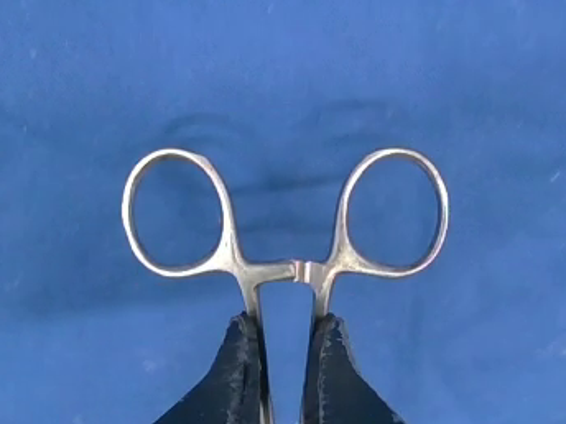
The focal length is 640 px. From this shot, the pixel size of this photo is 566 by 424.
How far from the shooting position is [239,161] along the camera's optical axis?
0.541ft

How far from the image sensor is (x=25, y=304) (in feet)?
0.582

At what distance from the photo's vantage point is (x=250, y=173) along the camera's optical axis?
0.166 metres

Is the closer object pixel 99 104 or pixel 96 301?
pixel 99 104

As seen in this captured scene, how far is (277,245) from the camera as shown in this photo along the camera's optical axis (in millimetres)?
176

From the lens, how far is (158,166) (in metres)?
0.163

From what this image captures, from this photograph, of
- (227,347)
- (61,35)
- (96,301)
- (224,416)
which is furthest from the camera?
(96,301)

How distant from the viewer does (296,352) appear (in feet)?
0.628

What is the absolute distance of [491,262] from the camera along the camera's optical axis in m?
0.185

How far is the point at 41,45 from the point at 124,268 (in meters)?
0.060

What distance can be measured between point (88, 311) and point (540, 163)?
0.131 metres

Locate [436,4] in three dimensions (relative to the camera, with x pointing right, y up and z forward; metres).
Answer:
(0.037, 0.050, 0.152)

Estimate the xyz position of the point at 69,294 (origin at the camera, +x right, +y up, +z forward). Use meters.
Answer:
(-0.057, -0.023, 0.177)

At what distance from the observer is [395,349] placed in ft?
0.643

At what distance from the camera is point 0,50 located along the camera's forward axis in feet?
0.490

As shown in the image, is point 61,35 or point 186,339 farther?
point 186,339

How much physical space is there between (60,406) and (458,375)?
123mm

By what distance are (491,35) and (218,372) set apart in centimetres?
10.6

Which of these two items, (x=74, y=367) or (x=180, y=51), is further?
(x=74, y=367)

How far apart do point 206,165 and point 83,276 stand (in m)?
0.048

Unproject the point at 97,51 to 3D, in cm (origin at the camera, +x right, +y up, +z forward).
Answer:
(-4.2, 3.7, 15.1)

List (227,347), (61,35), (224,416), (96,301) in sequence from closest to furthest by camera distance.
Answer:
(224,416) → (227,347) → (61,35) → (96,301)

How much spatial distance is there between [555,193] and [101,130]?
123 millimetres
